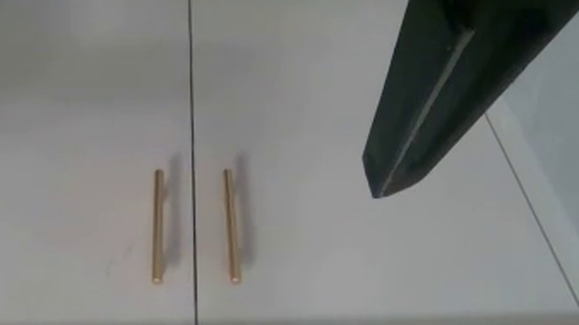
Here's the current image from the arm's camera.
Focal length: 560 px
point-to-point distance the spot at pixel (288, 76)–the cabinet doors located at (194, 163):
21.3 centimeters
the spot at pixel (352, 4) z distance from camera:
95.4 centimeters
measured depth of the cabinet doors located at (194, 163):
70.0 centimeters
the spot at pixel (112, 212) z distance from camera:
63.5 centimeters
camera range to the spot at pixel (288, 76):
82.4 centimeters
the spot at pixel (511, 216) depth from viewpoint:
70.3 centimeters
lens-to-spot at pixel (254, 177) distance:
69.6 centimeters
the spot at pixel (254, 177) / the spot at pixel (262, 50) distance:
24.9 centimeters
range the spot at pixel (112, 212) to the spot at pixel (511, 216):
46.8 centimeters
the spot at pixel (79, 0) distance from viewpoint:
90.0 centimeters
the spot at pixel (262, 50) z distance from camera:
85.8 centimeters
